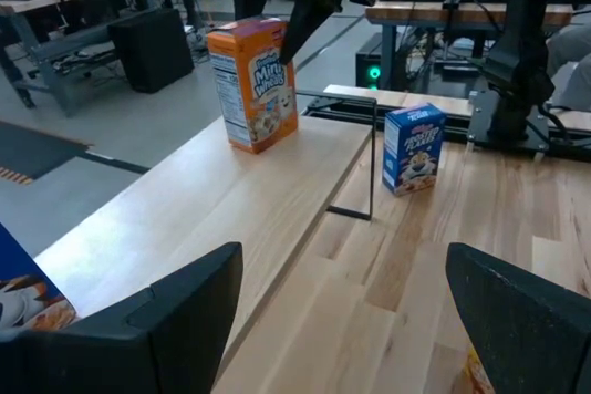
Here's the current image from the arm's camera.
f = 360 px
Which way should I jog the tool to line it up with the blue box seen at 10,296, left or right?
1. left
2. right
1
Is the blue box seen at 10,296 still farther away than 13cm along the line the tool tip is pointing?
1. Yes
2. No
2
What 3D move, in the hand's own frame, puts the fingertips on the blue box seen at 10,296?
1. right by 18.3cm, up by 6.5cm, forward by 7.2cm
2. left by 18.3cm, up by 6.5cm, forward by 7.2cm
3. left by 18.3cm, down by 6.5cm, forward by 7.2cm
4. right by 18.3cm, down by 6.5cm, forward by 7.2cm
3
